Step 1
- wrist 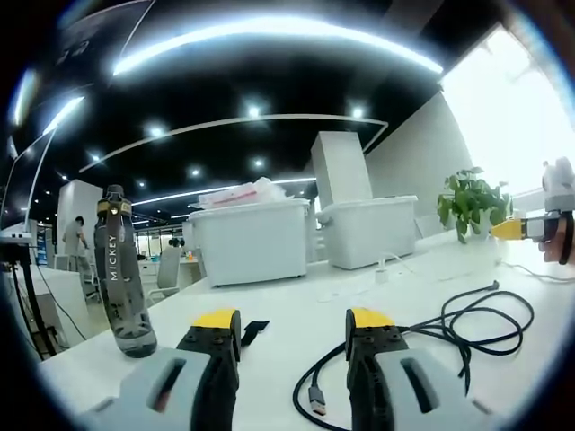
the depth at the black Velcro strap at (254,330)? 0.27m.
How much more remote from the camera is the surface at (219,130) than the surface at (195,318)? 2.60m.
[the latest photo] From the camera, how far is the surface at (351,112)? 2.80m.
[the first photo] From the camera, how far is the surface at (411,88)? 1.98m.
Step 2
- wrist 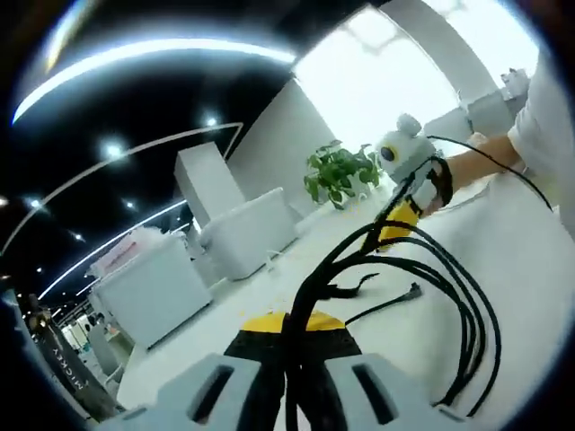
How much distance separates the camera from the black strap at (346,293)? 0.26m.
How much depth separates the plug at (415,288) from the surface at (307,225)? 0.91m.
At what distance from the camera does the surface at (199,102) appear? 2.15m.
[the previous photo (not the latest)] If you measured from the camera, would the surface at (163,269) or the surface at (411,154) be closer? The surface at (163,269).
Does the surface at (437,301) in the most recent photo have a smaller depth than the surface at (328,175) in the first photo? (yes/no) Yes.
